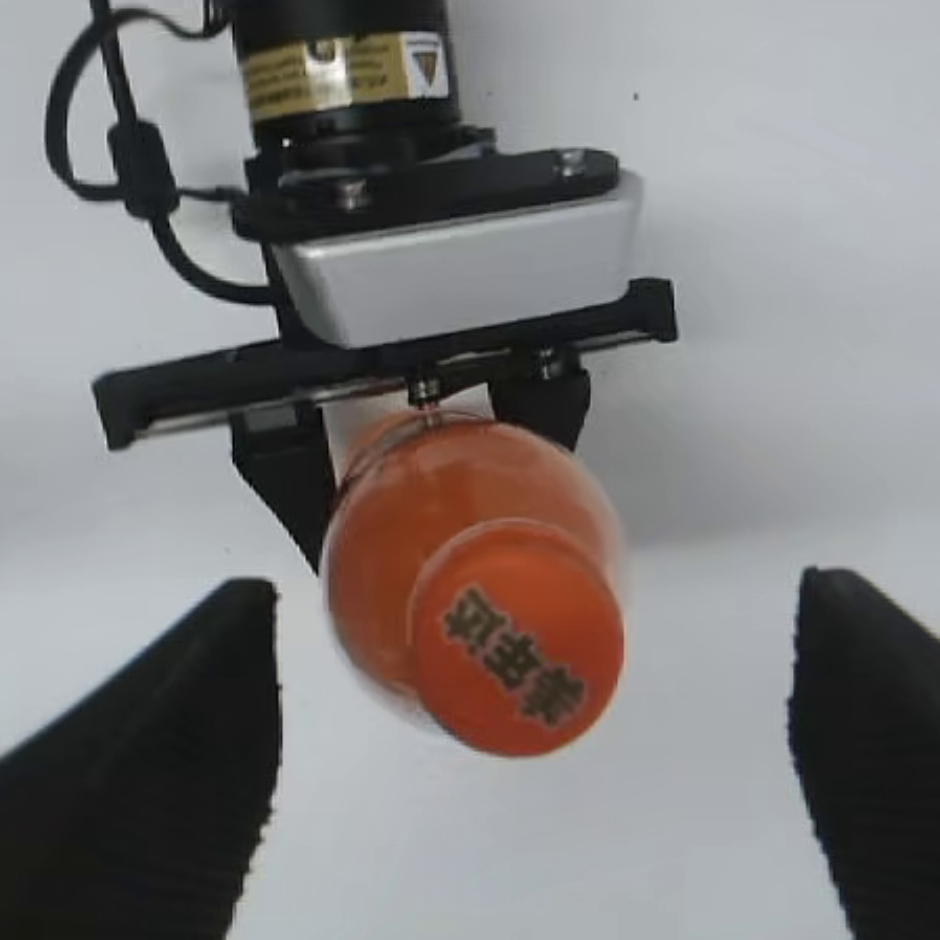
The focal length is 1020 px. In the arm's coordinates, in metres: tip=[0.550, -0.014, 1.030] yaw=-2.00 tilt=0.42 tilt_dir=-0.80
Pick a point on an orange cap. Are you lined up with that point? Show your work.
Orange cap: pixel (513, 641)
Where the gripper would land: (513, 614)
Error right in the image ≈ 0.000 m
Error up in the image ≈ -0.004 m
Image right, in the arm's axes = (cos(yaw), sin(yaw)) = (cos(-2.00), sin(-2.00)) = (-0.416, -0.909)
Image up, in the arm's axes = (-sin(yaw), cos(yaw)) = (0.909, -0.416)
Move = error right · image right + error up · image up = 0.000 · (-0.416, -0.909) + (-0.004) · (0.909, -0.416) = (-0.004, 0.002) m
Goal = tip + move = (0.550, -0.014) + (-0.004, 0.002) = (0.546, -0.012) m
Length of the move = √((-0.004)² + 0.002²) = 0.004 m
Lined up (within 0.02 m)? 0.004 < 0.02, so yes
